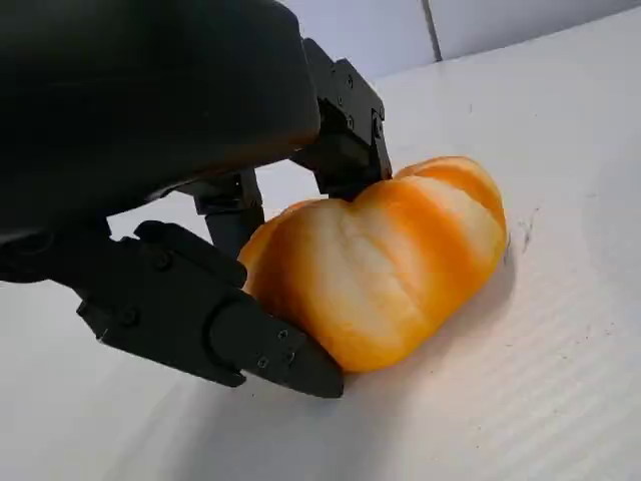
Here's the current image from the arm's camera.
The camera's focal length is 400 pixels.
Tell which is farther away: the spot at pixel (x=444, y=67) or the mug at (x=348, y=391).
Mug not found.
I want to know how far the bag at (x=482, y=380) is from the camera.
Not in view.
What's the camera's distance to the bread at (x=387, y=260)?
124 mm.
